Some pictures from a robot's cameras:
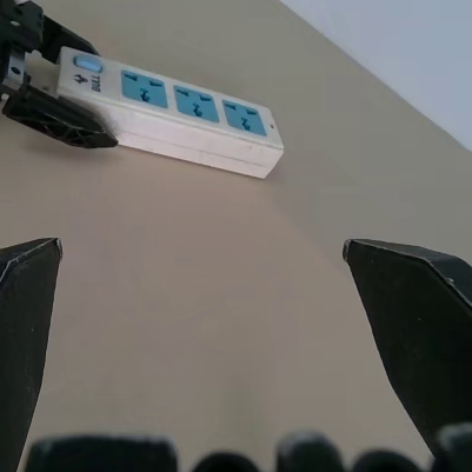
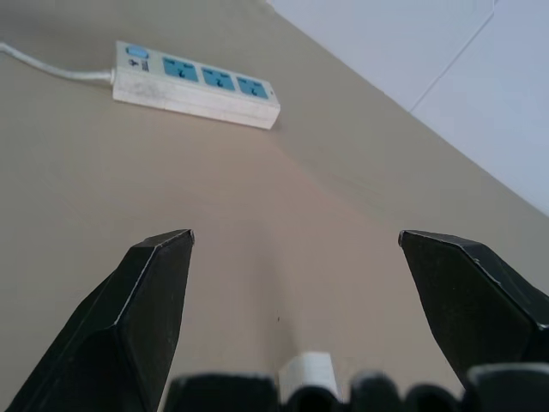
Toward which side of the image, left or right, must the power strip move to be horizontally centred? Right.
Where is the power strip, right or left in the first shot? Left.
